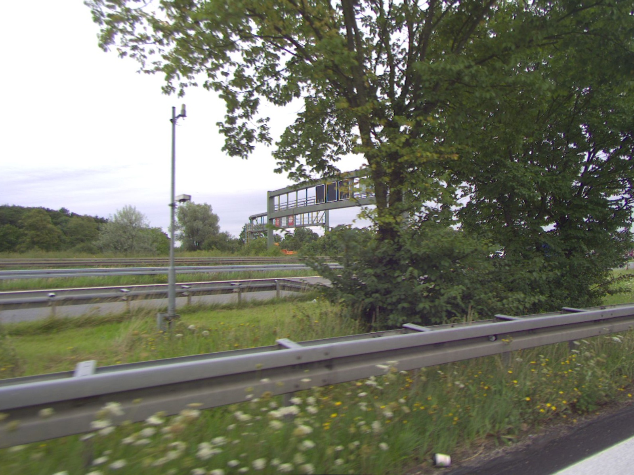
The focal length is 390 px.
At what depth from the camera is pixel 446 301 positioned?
5178 millimetres

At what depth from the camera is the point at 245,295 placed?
33.9 feet

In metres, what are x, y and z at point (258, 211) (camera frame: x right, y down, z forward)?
(-10.07, -4.18, 67.55)

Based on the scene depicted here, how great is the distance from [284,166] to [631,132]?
313 inches

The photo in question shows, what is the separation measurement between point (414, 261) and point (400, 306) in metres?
0.60

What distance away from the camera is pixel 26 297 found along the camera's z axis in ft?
24.6

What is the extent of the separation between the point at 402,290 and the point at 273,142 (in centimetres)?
445

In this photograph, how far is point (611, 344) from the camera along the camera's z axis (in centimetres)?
488

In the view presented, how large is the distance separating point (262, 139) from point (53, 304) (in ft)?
16.8

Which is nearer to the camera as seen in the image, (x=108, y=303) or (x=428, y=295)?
(x=428, y=295)

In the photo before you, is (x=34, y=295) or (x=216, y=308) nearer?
(x=34, y=295)

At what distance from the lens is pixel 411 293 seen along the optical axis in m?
4.90

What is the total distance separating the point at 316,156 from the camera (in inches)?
311

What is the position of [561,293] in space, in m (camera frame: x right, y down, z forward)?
(5.93, 1.32, 9.22)

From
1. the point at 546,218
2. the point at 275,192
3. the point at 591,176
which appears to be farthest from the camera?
the point at 275,192

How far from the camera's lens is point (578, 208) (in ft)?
31.7

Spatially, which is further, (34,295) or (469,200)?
(469,200)

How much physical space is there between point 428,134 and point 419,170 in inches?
26.4

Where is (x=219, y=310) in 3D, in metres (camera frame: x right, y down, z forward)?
(-2.26, 1.65, 9.21)

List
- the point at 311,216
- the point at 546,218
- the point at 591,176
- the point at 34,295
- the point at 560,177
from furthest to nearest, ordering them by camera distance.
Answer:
the point at 311,216 > the point at 546,218 > the point at 591,176 > the point at 560,177 > the point at 34,295

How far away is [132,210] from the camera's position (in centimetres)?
3515

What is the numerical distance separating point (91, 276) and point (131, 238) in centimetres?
1913

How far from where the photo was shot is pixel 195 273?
64.5 feet
